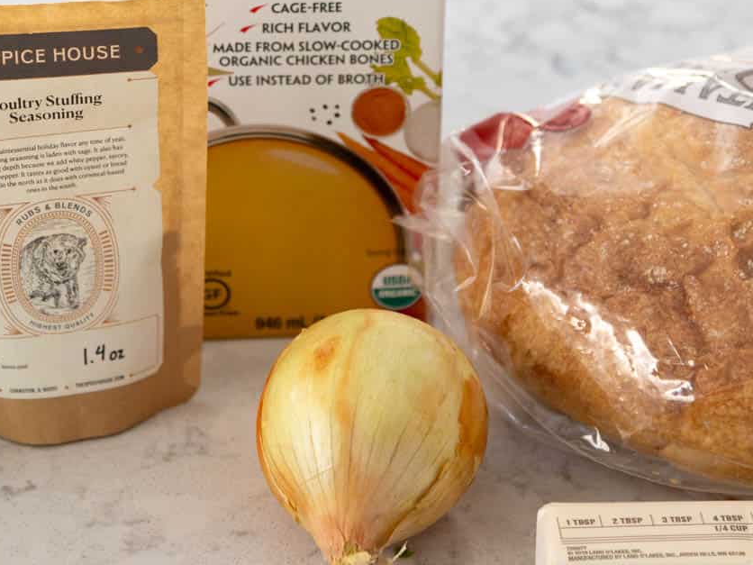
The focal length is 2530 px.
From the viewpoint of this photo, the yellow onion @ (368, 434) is 71.5cm away.
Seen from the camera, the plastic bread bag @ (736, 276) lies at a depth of 74.3cm.
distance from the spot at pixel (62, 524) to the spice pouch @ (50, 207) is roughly 9.5cm
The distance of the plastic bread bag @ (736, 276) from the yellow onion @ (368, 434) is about 12.1cm.
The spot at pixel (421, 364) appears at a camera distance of 73.1cm.
